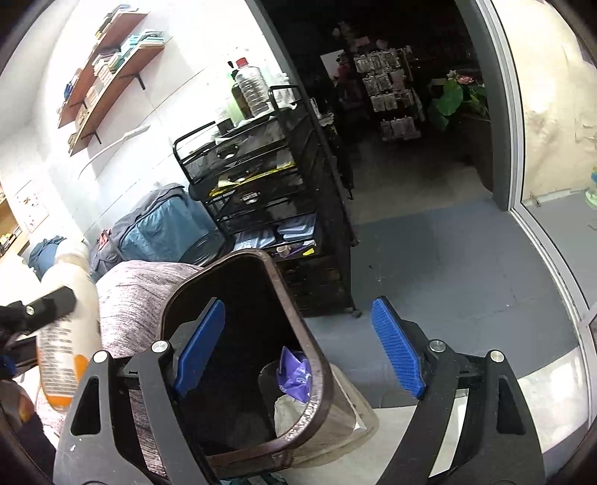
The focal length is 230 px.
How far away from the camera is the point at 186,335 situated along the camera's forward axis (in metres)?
0.08

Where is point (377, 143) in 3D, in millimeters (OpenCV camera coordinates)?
(972, -1240, 2589)

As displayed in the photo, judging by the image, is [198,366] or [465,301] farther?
[465,301]

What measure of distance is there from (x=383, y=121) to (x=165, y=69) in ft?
7.20

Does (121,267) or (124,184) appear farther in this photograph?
(124,184)

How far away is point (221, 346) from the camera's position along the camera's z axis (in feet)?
1.35

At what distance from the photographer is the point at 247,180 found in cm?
60.0

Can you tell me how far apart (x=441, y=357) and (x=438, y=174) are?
1925mm

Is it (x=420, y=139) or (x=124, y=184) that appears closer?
(x=124, y=184)

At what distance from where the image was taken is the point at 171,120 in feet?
3.22

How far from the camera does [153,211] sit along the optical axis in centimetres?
92.5

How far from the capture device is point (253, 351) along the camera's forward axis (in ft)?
1.51

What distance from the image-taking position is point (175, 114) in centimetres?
95.9

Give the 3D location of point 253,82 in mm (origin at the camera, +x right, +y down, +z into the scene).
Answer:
(-119, -411, 480)

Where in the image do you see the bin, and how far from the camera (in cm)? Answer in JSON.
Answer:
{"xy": [317, 377], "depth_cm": 16.4}

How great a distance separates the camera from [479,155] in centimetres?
123.4

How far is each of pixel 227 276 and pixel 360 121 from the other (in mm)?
3031

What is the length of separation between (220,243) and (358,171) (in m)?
1.65
